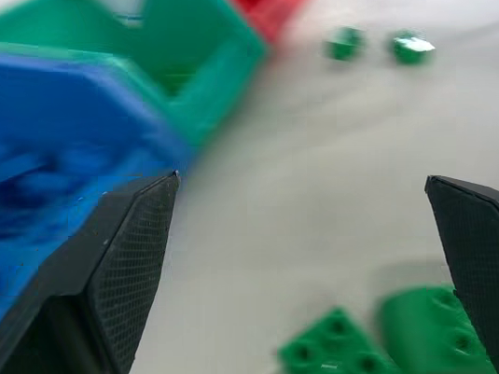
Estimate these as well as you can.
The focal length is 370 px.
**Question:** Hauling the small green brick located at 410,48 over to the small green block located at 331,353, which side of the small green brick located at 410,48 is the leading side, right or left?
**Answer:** left

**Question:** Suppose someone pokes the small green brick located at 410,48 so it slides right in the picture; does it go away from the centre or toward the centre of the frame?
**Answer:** away from the centre

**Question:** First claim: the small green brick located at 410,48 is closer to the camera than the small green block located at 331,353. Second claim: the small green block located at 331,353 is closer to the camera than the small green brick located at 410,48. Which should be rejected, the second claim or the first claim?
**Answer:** the first claim

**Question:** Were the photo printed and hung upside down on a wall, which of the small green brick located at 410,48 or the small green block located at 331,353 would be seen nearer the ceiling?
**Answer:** the small green block

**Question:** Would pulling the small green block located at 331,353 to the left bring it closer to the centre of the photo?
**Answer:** yes

